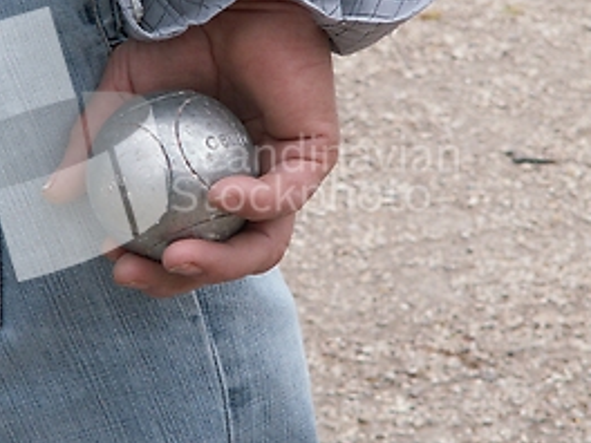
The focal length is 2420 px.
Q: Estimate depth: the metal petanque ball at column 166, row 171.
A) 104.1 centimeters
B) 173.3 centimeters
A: A
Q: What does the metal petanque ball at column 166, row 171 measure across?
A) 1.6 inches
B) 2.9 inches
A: B
